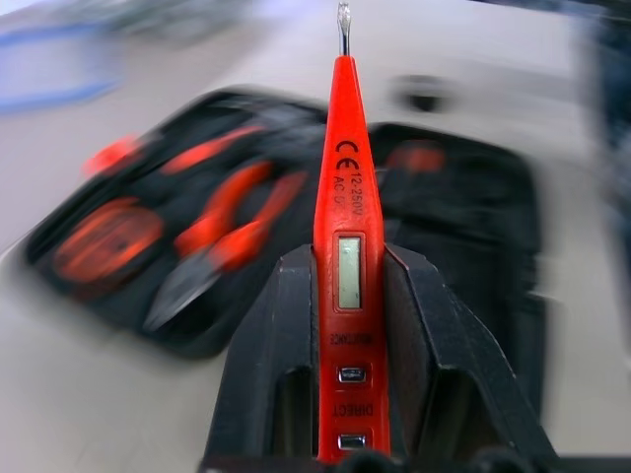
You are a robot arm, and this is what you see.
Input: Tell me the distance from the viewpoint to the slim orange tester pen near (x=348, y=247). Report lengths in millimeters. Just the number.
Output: 91
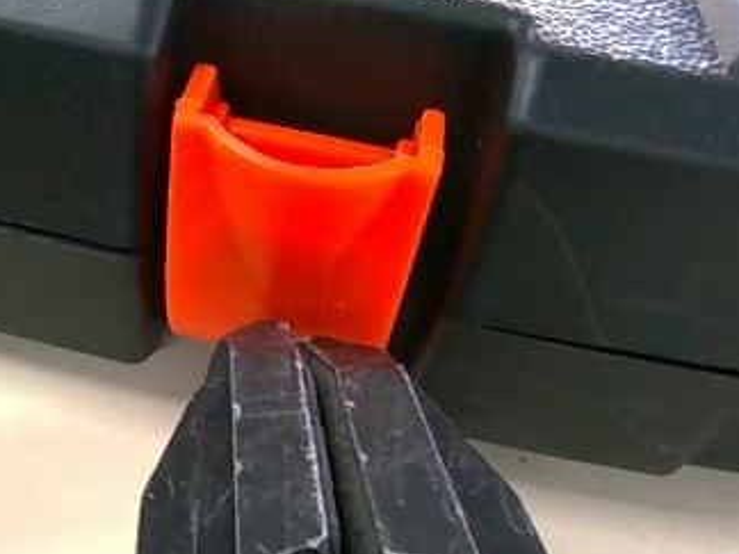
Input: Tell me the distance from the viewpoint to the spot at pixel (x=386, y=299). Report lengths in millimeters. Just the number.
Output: 102
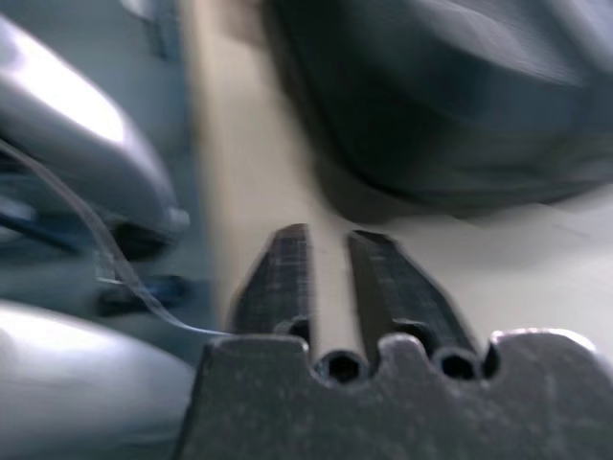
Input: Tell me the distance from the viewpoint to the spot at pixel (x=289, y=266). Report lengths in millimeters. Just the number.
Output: 77
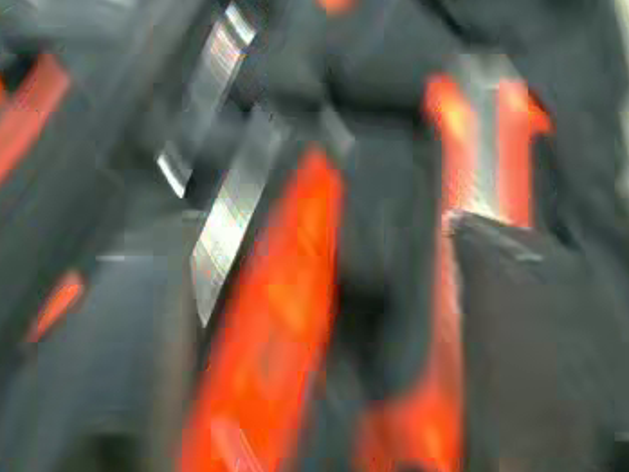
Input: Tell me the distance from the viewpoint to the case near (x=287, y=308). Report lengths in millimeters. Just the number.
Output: 152
